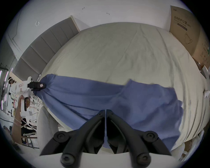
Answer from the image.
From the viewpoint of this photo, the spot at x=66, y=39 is 66 centimetres away.
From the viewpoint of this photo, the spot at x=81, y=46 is 38 centimetres away.
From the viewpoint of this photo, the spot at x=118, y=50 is 26 centimetres away.
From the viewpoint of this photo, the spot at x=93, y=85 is 20 centimetres away.
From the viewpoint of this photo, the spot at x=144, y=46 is 24 centimetres away.
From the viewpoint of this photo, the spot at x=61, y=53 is 46 centimetres away.
